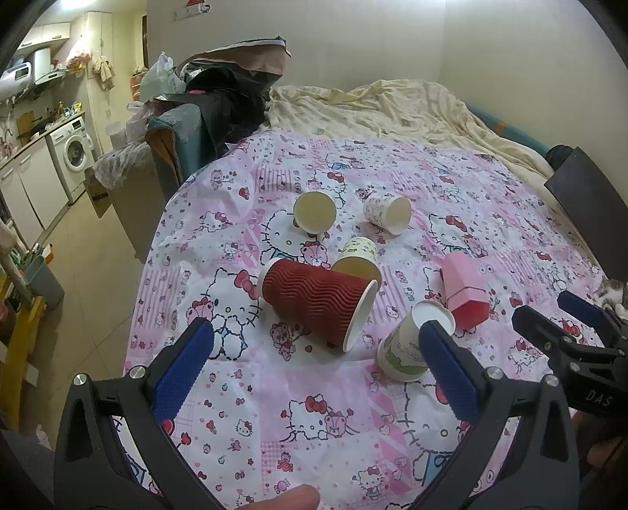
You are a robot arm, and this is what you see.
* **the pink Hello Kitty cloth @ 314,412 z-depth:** 8.4 inches.
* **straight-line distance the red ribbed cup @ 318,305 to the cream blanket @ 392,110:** 51.6 inches.
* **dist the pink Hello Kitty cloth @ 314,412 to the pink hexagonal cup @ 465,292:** 9.5 inches.
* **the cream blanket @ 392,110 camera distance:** 45.0 inches.
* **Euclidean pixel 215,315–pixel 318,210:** 8.8 inches.
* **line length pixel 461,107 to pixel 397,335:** 59.9 inches.
